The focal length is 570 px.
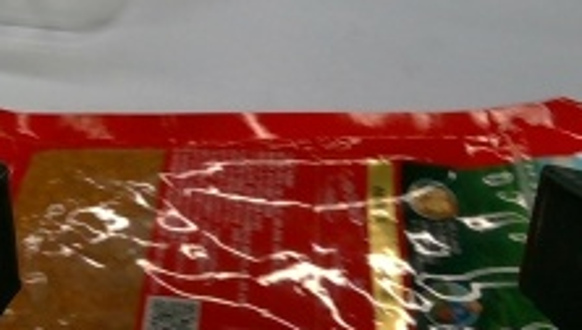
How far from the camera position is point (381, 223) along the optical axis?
0.565 ft

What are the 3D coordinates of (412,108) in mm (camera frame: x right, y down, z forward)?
(44, -21, 215)

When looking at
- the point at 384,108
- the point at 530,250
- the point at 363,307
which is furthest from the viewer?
the point at 384,108

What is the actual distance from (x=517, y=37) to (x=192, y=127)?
137 mm

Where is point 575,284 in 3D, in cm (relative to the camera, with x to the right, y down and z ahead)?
(4.2, 1.8, 9.0)

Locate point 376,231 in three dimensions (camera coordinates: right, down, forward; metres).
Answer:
(0.024, 0.019, 0.171)

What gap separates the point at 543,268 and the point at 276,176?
0.307 feet

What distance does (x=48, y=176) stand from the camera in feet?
0.56

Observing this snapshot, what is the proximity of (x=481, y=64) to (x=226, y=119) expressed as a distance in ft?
0.34

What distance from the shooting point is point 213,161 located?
178 mm

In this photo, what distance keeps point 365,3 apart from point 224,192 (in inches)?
5.06

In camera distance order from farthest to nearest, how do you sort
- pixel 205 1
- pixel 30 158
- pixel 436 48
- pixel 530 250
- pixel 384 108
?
pixel 205 1 → pixel 436 48 → pixel 384 108 → pixel 30 158 → pixel 530 250

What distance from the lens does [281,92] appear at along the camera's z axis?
0.731ft

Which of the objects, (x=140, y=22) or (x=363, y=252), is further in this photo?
(x=140, y=22)

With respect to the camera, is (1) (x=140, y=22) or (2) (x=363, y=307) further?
(1) (x=140, y=22)

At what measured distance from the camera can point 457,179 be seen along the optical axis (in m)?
0.18

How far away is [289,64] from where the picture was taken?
23.4 cm

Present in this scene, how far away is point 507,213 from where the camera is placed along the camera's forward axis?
0.17 m

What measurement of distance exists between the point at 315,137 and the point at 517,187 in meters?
0.06

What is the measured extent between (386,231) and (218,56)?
0.11m

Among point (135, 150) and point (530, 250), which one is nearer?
point (530, 250)

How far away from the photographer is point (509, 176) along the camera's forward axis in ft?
0.60

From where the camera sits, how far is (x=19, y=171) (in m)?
0.17
